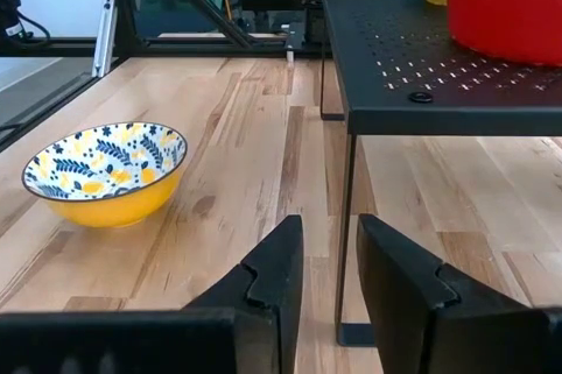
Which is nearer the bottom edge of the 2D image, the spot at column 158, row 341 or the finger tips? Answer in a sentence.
The spot at column 158, row 341 is closer to the bottom edge than the finger tips.

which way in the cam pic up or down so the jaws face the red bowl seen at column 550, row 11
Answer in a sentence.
Move up in the image.

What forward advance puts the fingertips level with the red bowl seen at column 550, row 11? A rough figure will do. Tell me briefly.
4 inches.

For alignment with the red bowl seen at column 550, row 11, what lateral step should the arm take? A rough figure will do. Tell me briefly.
Best guess: 4 inches to the right.

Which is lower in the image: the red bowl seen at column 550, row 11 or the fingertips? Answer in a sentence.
The fingertips are lower in the image.

